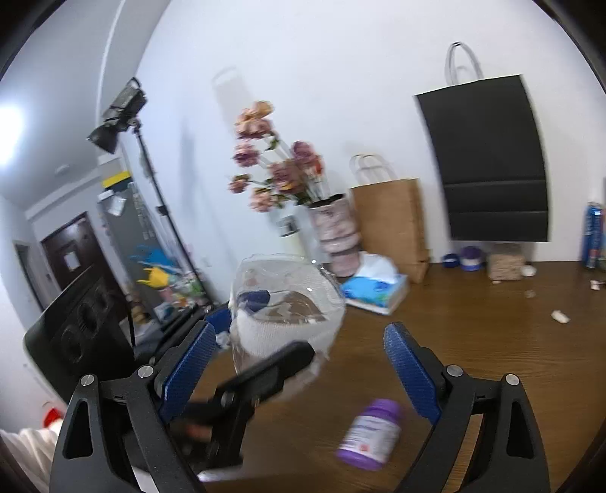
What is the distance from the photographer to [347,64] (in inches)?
17.77

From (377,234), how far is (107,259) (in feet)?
12.910

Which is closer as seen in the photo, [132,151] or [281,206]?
[281,206]

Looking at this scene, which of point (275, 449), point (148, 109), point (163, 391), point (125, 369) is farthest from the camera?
point (148, 109)

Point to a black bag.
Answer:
(489,163)

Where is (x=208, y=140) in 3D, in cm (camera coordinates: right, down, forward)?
(-43.7, -56.5, 96.0)

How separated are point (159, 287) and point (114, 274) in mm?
1718

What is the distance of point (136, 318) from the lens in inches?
104.58

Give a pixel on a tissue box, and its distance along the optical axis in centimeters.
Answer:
(375, 290), 50.1 centimeters

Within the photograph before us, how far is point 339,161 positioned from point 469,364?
0.605m

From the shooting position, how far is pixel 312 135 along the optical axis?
64.4 cm

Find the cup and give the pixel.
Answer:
[284,311]

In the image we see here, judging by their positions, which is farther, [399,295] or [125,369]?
[399,295]

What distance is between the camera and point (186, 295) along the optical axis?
1719 mm

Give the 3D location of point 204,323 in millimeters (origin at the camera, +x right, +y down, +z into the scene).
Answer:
(-47, 32, 104)

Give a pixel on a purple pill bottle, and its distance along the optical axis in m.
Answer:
(369,432), 0.215 m

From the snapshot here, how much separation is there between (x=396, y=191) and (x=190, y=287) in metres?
1.618

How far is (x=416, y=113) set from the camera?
16.93 inches

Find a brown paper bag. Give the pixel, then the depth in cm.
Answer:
(390, 224), 56.2 cm

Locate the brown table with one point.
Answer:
(492, 341)

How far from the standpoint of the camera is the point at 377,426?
0.722ft

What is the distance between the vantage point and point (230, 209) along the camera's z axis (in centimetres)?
112.3

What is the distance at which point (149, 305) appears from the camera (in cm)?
231.5
